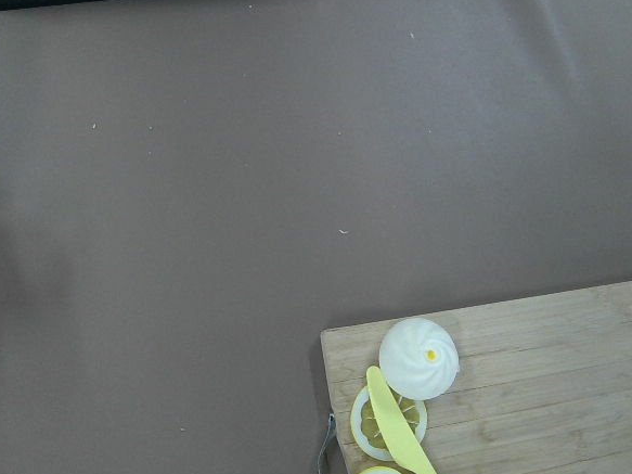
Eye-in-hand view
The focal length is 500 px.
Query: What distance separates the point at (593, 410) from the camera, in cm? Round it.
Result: 40
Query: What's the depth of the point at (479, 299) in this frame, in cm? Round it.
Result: 43
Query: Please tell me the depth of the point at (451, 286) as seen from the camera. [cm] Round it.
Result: 43
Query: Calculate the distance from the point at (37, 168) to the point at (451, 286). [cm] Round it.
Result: 36
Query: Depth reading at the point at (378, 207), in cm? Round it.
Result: 45
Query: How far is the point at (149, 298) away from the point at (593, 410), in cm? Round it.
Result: 37
